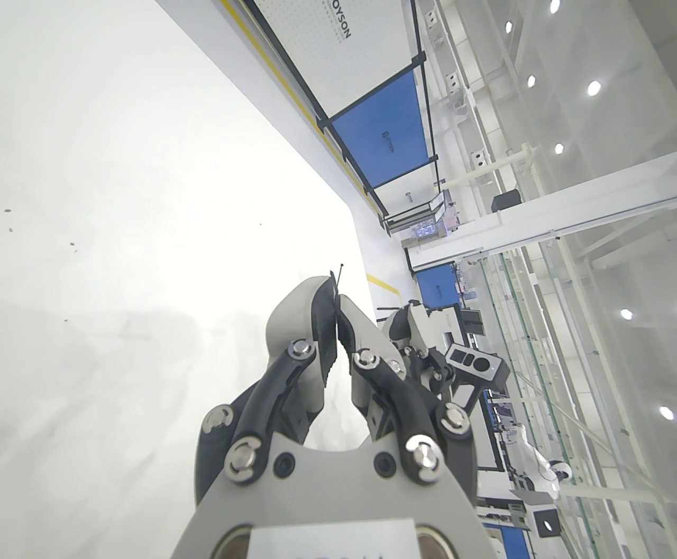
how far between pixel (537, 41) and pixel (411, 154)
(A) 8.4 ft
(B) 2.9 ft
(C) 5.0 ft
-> (A)
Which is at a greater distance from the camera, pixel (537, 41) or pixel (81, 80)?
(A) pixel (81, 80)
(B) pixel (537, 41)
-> (B)
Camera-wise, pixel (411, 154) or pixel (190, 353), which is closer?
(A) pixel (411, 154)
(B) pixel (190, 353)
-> (B)
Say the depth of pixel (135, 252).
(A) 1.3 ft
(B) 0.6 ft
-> (B)
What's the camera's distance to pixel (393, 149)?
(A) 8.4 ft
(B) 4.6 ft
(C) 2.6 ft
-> (A)
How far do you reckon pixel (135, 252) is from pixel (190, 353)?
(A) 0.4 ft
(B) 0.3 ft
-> (B)
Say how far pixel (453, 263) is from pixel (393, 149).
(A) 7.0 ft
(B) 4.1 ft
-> (A)
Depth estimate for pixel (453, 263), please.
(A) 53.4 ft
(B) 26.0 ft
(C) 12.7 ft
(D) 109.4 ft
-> (C)
